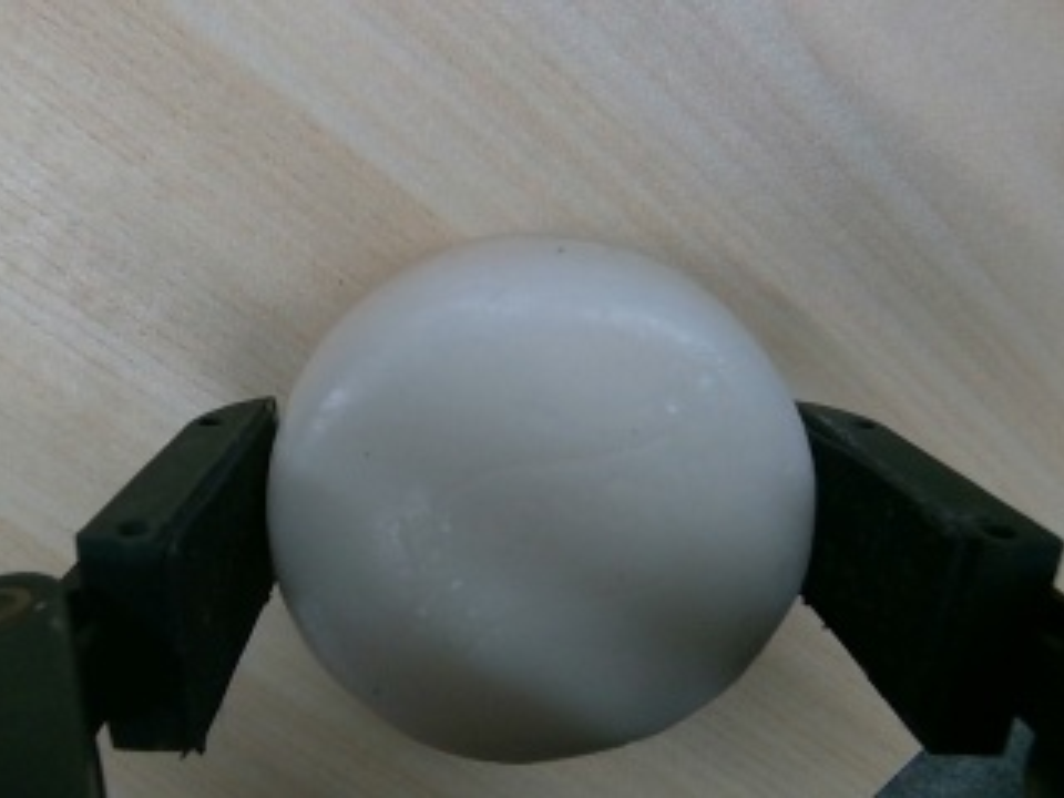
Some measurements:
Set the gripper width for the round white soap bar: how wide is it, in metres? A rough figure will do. The span of the round white soap bar from edge to edge is 0.06 m.
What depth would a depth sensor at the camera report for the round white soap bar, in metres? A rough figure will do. Relative to the camera, the round white soap bar sits at a depth of 0.07 m.
